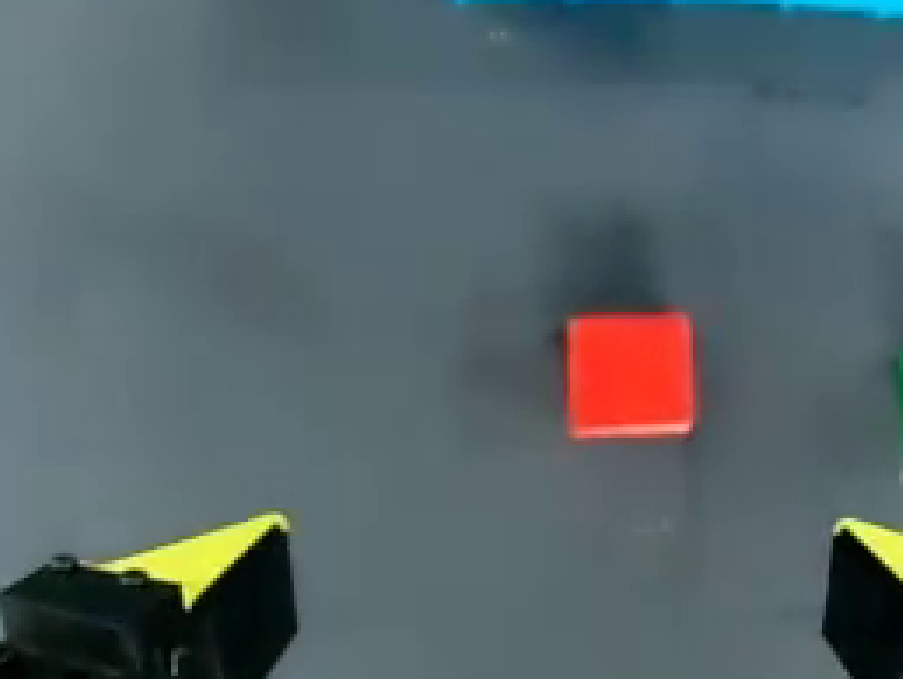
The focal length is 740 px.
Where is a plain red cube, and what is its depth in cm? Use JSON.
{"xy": [635, 390], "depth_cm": 18.1}
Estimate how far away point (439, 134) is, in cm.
22.1
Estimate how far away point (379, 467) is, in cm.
20.7
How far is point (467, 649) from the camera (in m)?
0.20
